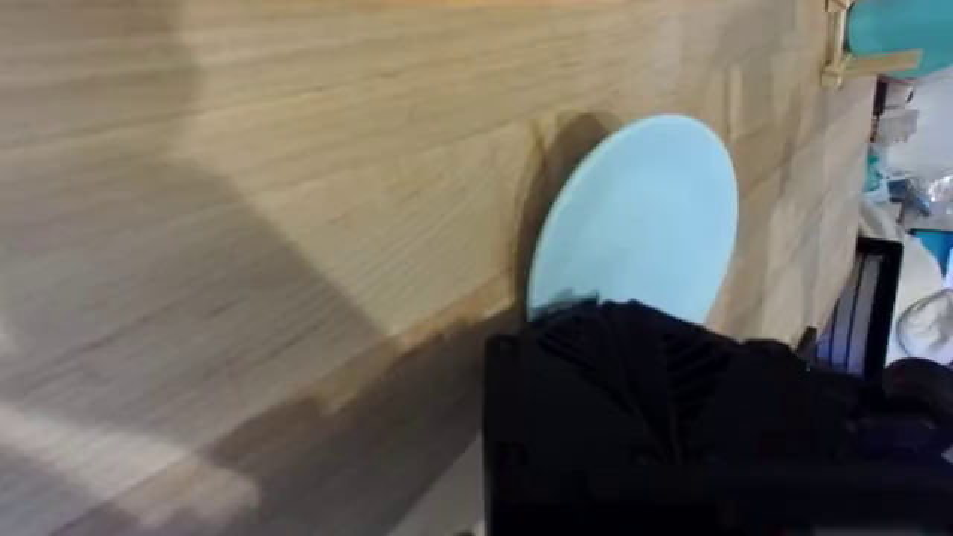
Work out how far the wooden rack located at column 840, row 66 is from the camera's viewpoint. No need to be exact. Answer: 21 inches.
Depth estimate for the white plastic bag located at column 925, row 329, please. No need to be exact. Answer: 64 inches.
